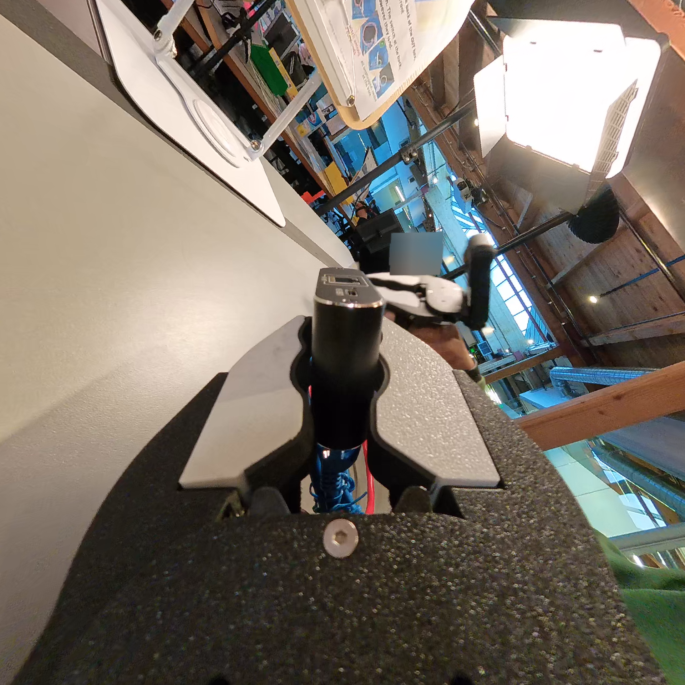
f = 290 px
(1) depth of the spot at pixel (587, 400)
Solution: 154.3 centimetres
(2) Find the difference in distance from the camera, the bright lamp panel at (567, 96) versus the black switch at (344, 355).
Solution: 41.5 centimetres
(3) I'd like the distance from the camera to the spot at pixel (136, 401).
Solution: 12.8 centimetres
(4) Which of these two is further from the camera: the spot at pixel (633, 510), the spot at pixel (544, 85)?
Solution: the spot at pixel (633, 510)
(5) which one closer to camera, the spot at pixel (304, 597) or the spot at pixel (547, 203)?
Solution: the spot at pixel (304, 597)
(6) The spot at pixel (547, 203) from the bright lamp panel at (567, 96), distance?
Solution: 557.5 centimetres
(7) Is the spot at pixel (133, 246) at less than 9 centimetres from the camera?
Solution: no
